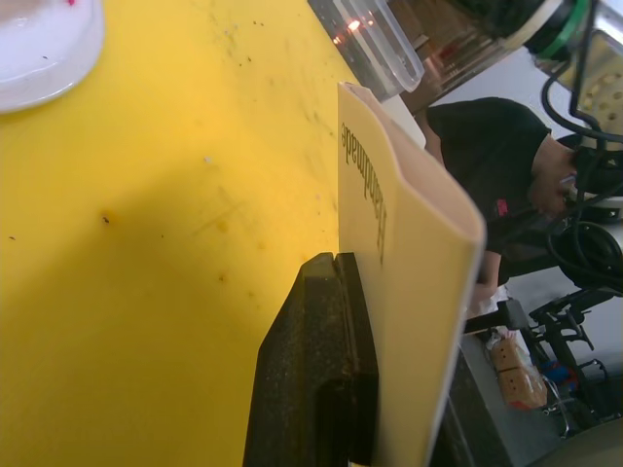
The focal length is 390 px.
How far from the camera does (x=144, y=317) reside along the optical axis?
0.356 feet

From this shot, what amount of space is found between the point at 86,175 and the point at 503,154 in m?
1.03

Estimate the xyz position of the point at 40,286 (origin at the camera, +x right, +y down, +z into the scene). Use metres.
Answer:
(-0.066, 0.013, 0.091)

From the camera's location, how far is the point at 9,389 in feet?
0.26

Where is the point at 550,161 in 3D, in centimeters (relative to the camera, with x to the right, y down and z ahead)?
(57.4, -17.3, 92.7)

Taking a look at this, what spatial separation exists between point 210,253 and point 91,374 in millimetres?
58

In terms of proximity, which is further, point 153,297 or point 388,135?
point 153,297

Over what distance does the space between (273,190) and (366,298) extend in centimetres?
13.0

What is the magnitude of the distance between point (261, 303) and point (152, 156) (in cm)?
6.8

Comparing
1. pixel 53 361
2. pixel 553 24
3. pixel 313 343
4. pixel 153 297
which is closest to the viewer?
pixel 313 343

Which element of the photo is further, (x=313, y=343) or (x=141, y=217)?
(x=141, y=217)

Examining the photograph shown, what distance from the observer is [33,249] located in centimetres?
9.4

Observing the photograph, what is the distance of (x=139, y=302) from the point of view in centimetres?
11.0

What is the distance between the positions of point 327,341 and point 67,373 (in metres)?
0.07

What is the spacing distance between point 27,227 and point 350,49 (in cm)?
36.4

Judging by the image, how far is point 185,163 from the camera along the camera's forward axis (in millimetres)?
151

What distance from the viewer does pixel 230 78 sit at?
8.03 inches

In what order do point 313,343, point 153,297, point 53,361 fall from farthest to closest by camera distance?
1. point 153,297
2. point 53,361
3. point 313,343

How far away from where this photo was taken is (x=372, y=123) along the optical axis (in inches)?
2.66

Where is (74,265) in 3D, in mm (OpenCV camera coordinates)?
(-63, 8, 100)

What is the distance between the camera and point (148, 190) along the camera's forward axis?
0.428 ft

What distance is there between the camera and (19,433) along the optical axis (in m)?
0.08

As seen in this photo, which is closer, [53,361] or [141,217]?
[53,361]
